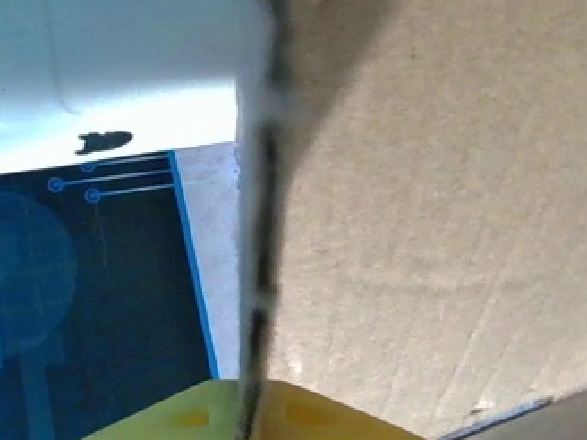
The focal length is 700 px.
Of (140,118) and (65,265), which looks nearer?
(140,118)

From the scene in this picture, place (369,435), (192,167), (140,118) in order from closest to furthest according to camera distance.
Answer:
(369,435)
(140,118)
(192,167)

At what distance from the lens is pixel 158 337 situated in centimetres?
78.2

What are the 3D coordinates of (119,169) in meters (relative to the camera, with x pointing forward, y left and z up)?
(0.807, 0.205, 0.060)

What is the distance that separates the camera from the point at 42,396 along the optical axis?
28.50 inches

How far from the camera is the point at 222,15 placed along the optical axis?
46.7 cm

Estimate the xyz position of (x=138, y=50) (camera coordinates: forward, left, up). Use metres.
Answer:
(0.438, 0.100, 0.109)

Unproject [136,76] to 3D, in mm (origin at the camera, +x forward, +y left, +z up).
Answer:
(438, 101, 92)

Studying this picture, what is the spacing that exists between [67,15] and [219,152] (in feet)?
0.758

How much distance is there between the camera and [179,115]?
47.4 cm

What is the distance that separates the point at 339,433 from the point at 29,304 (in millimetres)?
724

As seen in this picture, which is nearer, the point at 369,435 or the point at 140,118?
the point at 369,435

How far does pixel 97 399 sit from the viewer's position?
74.3 centimetres

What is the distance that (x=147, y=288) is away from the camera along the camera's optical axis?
78.9 cm

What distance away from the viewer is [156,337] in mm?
781

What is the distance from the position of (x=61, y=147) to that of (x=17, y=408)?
1.204 ft

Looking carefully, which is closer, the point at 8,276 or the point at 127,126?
the point at 127,126

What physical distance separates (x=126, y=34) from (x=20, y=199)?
1.274 ft

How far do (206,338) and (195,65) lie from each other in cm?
40.9

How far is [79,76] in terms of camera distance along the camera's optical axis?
1.380 ft

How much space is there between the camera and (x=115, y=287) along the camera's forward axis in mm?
776

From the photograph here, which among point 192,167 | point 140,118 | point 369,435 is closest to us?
point 369,435

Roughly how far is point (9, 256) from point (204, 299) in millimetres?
216
